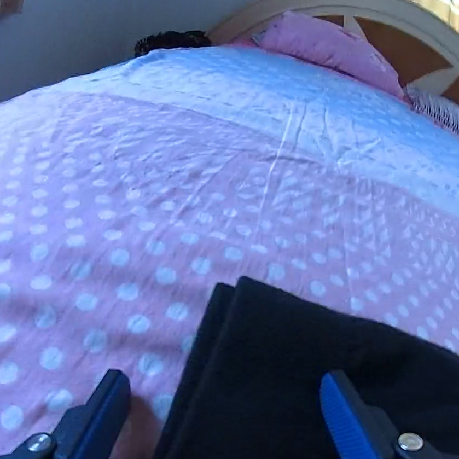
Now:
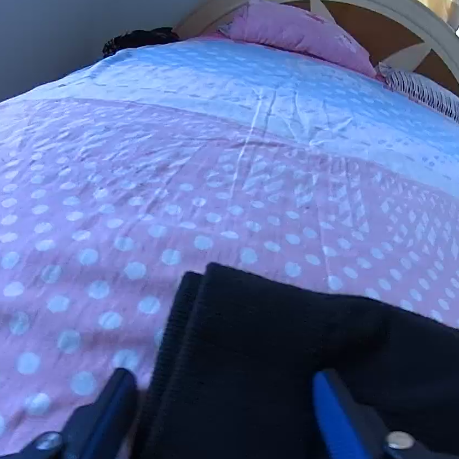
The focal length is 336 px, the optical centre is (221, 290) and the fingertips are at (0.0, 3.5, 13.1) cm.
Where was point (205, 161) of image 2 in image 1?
[237, 172]
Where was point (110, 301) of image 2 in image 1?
[139, 304]
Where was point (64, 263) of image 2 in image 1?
[94, 261]
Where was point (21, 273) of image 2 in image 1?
[49, 267]
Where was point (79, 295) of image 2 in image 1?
[108, 294]
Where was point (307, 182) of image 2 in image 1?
[334, 202]
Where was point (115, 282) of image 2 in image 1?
[145, 285]
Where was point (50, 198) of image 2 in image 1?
[82, 194]
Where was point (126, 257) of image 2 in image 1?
[157, 262]
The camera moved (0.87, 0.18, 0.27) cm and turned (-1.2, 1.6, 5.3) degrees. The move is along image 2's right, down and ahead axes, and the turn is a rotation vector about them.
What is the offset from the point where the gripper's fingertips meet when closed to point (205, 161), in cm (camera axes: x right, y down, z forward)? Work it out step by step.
In image 1: (237, 172)
Lens distortion: too large to triangulate
Depth ≈ 24.2 cm
Right of the camera ≈ -1.2 cm
Down from the camera ≈ -9.8 cm
Offset = (right, down, depth) - fingertips = (-1.2, -9.8, 24.2) - (0.0, 3.5, 13.1) = (-1.2, -13.3, 11.1) cm
Would closing now pinch that exact spot? no
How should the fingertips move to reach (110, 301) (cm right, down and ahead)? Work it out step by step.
In image 1: (139, 304)
Lens distortion: too large to triangulate
Depth ≈ 13.8 cm
Right of the camera ≈ -4.8 cm
Down from the camera ≈ 0.4 cm
Offset = (right, down, depth) - fingertips = (-4.8, 0.4, 13.8) - (0.0, 3.5, 13.1) = (-4.8, -3.1, 0.7) cm
Would closing now pinch that exact spot? no
